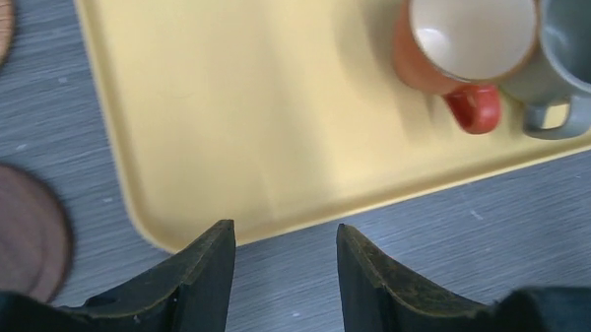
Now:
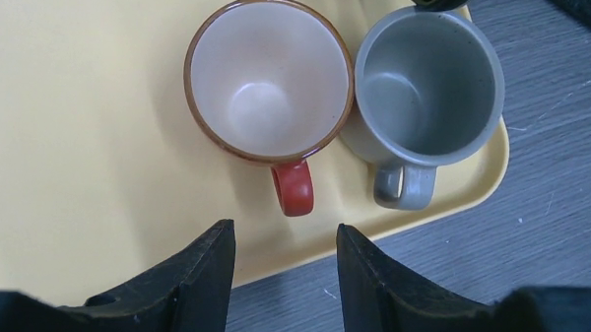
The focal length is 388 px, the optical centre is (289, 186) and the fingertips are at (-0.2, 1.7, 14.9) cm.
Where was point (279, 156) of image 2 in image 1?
[476, 79]
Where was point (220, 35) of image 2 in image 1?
out of view
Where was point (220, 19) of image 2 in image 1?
out of view
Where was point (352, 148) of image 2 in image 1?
[507, 87]
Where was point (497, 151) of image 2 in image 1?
out of view
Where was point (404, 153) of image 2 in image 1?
[575, 82]
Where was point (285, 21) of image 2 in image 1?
out of view
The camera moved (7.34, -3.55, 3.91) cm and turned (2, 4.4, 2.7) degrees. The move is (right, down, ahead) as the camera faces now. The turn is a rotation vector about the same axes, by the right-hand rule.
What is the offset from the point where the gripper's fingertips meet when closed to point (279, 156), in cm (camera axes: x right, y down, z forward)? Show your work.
Same point in image 1: (476, 79)
Lens distortion: small
Without the rotation = (476, 79) rotated by (-2, -4.4, -2.7) degrees = (434, 89)
Parallax in x = 434 − 279 = 155 px
Pixels from centre = 434 − 289 = 145 px
Depth = (focal length × move right − pixels from centre × move ahead) / parallax = (388 × 7.34 − 145 × 3.91) / 155 = (2847.92 − 566.95) / 155 = 2280.97 / 155 = 14.7 cm
Right of the camera = (x − centre x) × depth / focal length = (279 − 289) × 14.7 / 388 = -0.4 cm
Down from the camera = (y − centre y) × depth / focal length = (156 − 186) × 14.7 / 388 = -1.1 cm
Offset = (right, down, depth) − fingertips = (-0.4, -1.1, 14.7) − (-0.2, 1.7, 14.9) = (-0.2, -2.8, -0.2) cm
Between the fingers? no
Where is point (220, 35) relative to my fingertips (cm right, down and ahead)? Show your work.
Same point in image 1: out of view, so can't triangulate
Estimated depth ≈ 14.8 cm
Right of the camera = (x − centre x) × depth / focal length = (220 − 289) × 14.8 / 388 = -2.6 cm
Down from the camera = (y − centre y) × depth / focal length = (35 − 186) × 14.8 / 388 = -5.8 cm
Offset = (right, down, depth) − fingertips = (-2.6, -5.8, 14.8) − (-0.2, 1.7, 14.9) = (-2.4, -7.5, -0.1) cm
Between the fingers? no
